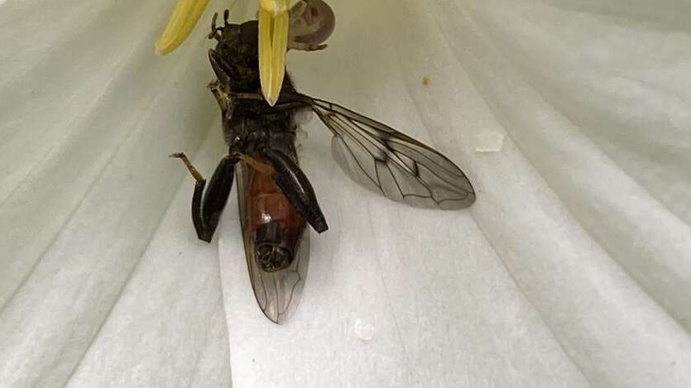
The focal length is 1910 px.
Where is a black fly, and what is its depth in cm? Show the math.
Position in the image: (279, 160)
Edge pixels: (214, 21), (326, 223)
Span in pixels = sqrt((326 - 214)**2 + (223 - 21)**2) = 231 px
Actual span ~ 1.2 cm
Distance = focal length * actual span / span in pixels = 1910 * 1.2 / 231 = 9.9 cm
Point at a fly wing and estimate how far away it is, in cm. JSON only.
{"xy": [271, 280], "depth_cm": 9.6}
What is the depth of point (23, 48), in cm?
9.3
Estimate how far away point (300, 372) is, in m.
0.095
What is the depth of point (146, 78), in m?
0.098
